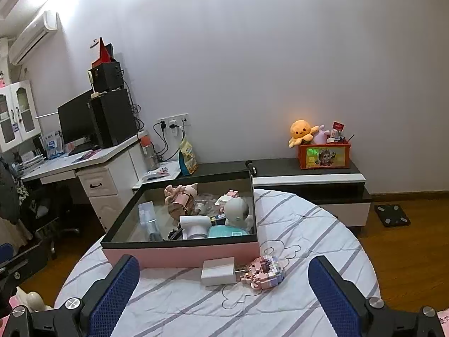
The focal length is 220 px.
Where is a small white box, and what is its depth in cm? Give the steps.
Location: (218, 271)
Opposite edges: (201, 273), (235, 270)
Apparent size = √((235 - 201)² + (273 - 270)²) = 34 px
Actual size ≈ 5.0 cm
Distance from the camera = focal length · actual size / apparent size = 220 · 5.0 / 34 = 32.4 cm
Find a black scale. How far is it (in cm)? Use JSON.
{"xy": [391, 214], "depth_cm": 128.6}
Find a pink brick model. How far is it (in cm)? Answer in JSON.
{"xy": [263, 270], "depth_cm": 29.7}
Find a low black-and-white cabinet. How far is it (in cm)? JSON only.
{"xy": [311, 174], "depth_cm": 120.0}
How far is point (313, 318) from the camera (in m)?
0.23
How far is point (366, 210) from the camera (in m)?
1.14
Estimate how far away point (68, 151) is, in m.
1.76
